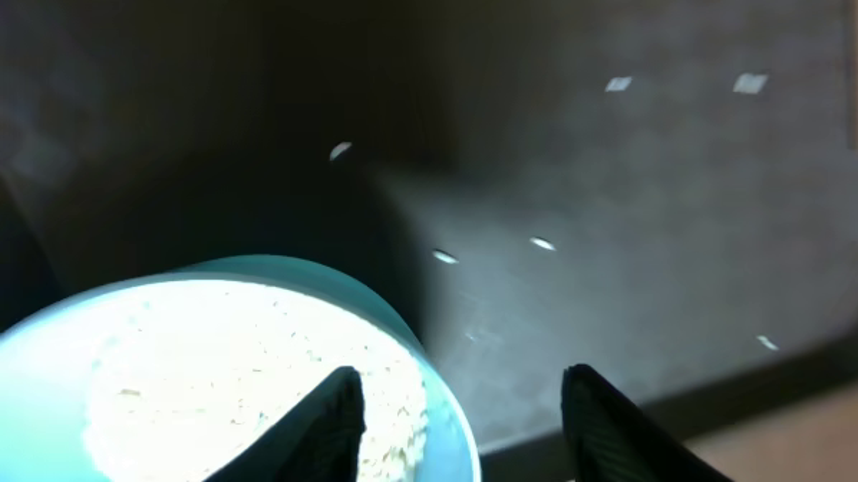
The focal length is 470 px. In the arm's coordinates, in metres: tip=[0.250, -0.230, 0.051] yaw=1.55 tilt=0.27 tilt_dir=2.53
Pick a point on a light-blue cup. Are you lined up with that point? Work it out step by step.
Light-blue cup: at (49, 451)
Going straight down, the gripper lands at: (432, 290)
Error right in the image ≈ -0.104 m
Error up in the image ≈ -0.033 m
Image right, in the arm's axes = (cos(yaw), sin(yaw)) = (cos(1.55), sin(1.55)) = (0.021, 1.000)
Image up, in the arm's axes = (-sin(yaw), cos(yaw)) = (-1.000, 0.021)
Move = error right × image right + error up × image up = -0.104 × (0.021, 1.000) + (-0.033) × (-1.000, 0.021) = (0.031, -0.105) m
Goal = tip + move = (0.250, -0.230) + (0.031, -0.105) = (0.281, -0.335) m
Distance to move = √(0.031² + (-0.105)²) = 0.109 m
Lined up (within 0.02 m)? 0.109 ≥ 0.02, so no
